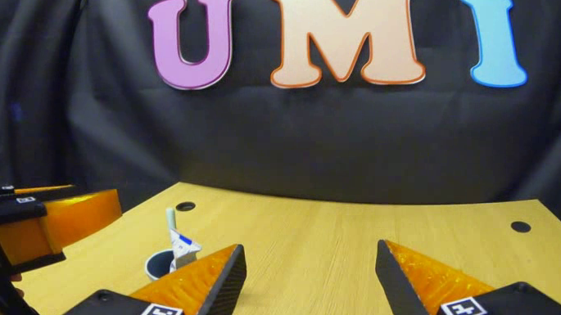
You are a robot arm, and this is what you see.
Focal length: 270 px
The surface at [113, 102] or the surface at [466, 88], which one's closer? The surface at [466, 88], it seems.
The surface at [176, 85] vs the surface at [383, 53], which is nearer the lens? The nearer one is the surface at [383, 53].
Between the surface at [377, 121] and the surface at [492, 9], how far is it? They're about 45.1cm apart.
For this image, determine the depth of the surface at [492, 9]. The depth is 36.7cm.
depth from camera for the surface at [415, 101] Estimated at 49.7cm.
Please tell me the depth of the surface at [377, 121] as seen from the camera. 53.7cm or so.
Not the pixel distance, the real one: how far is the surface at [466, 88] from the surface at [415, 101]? That's roughly 13.1cm.
